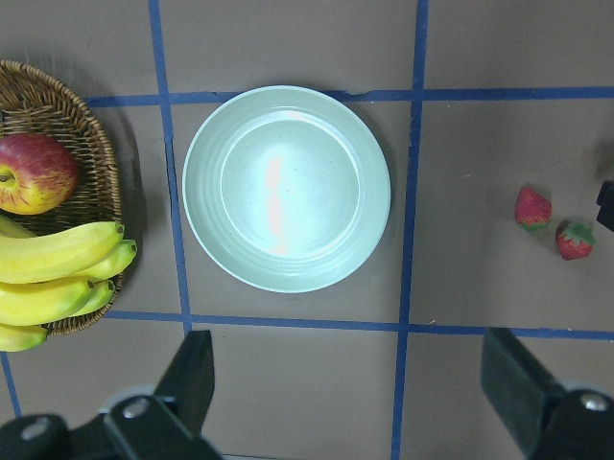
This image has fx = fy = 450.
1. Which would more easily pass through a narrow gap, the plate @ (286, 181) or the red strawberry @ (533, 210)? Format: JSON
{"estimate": "the red strawberry"}
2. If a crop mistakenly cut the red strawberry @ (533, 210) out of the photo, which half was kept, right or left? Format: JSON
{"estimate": "left"}
